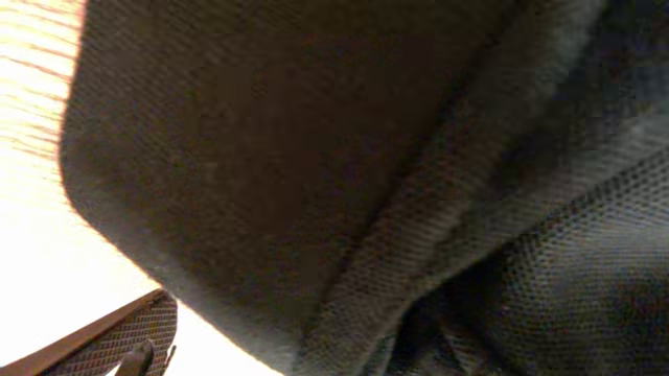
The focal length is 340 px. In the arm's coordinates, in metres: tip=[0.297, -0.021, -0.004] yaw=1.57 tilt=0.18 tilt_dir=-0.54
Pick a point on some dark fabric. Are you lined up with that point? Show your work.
Dark fabric: at (326, 149)
Going straight down, the gripper lands at: (332, 309)
Offset right in the picture ≈ -0.002 m
Offset up in the picture ≈ 0.049 m
Picture right, in the arm's axes = (cos(yaw), sin(yaw)) = (cos(1.57), sin(1.57)) = (0.001, 1.000)
Picture up, in the arm's axes = (-sin(yaw), cos(yaw)) = (-1.000, 0.001)
Move = offset right × picture right + offset up × picture up = -0.002 × (0.001, 1.000) + 0.049 × (-1.000, 0.001) = (-0.049, -0.002) m
Goal = tip + move = (0.297, -0.021) + (-0.049, -0.002) = (0.248, -0.023) m
Length of the move = √((-0.049)² + (-0.002)²) = 0.049 m
Lined up (within 0.02 m)? 0.049 ≥ 0.02, so no
